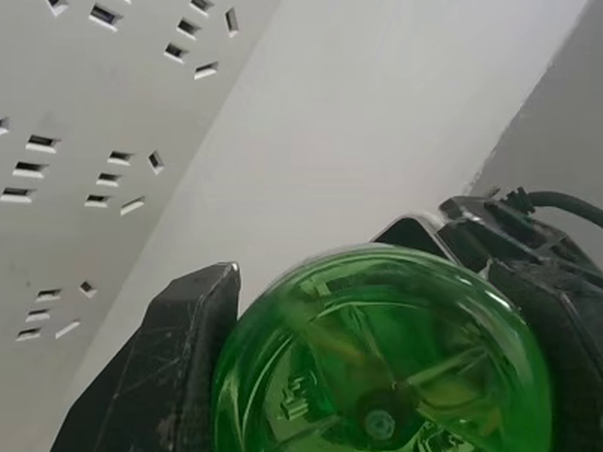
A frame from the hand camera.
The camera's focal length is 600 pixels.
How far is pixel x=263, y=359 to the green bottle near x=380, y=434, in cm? Approximately 2 cm.
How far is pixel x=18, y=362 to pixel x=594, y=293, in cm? Approximately 15 cm.
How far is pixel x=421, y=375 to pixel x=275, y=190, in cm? Approximately 20 cm.
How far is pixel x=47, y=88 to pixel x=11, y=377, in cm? Approximately 9 cm.
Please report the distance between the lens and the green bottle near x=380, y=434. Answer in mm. Approximately 81 mm.
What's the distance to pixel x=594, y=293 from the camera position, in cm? Approximately 8 cm.
